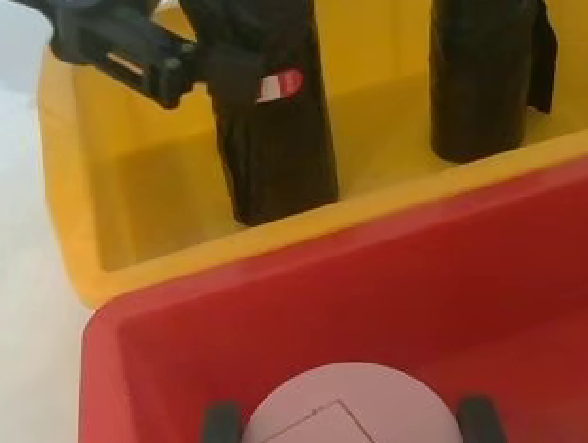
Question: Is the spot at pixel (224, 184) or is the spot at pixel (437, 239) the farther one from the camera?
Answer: the spot at pixel (224, 184)

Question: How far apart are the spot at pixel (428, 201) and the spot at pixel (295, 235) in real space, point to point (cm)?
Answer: 4.1 cm

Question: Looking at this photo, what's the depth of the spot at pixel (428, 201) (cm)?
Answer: 22.5 cm

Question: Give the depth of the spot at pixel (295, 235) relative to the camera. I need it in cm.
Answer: 22.2 cm

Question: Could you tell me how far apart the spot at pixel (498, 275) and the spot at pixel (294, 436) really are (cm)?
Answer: 10.9 cm

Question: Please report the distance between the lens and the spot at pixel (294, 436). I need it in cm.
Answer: 15.8 cm

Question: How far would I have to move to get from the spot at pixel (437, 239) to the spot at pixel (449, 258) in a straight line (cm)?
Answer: 1.0 cm

